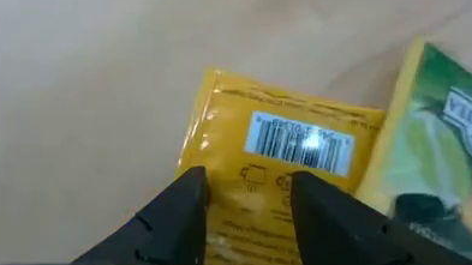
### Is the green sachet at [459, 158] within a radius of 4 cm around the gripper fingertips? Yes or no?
no

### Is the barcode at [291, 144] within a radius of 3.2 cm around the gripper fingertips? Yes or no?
yes

